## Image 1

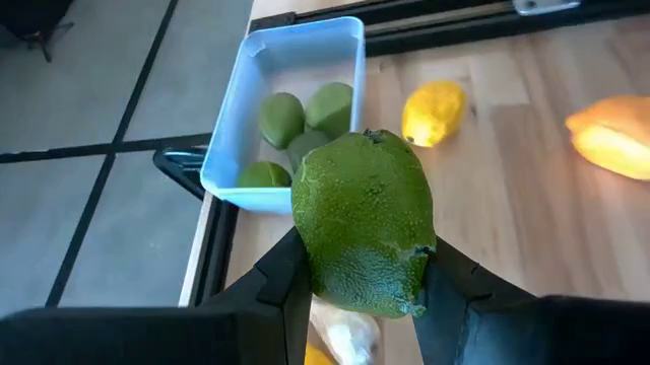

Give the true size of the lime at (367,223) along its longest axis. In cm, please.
4.7 cm.
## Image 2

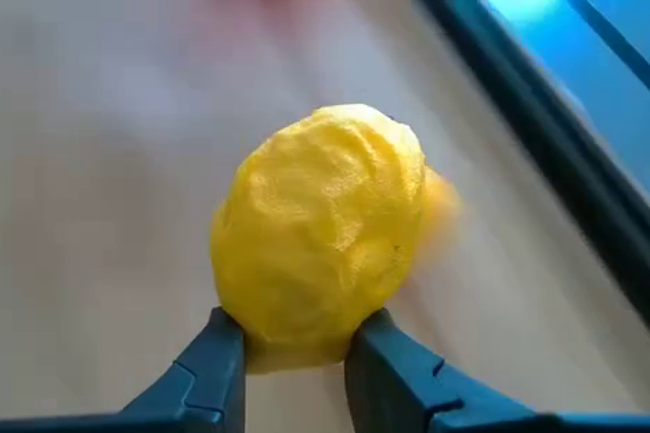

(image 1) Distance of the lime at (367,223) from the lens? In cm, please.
The lime at (367,223) sits about 7.7 cm away.
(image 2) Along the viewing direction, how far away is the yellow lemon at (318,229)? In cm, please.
It's about 8.8 cm away.
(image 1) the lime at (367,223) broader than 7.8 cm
no
